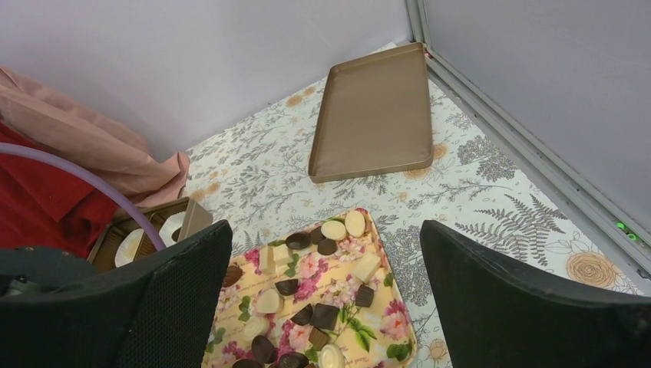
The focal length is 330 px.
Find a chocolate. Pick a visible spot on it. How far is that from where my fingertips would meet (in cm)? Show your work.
Where the fingertips would meet: at (326, 228), depth ≈ 14.9 cm
Chocolate: at (326, 312), depth ≈ 38.9 cm
Ahead = object depth − fingertip depth = 38.9 − 14.9 = 24.0 cm
Right of the fingertips ≈ -0.2 cm
Down from the fingertips ≈ 12.8 cm
Total distance = √(ahead² + right² + down²) = √(24.0² + (-0.2)² + 12.8²) = 27.2 cm
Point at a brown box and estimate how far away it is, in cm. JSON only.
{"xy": [197, 220], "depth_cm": 56.0}
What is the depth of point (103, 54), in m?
0.606
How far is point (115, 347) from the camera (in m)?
0.069
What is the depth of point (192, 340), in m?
0.106
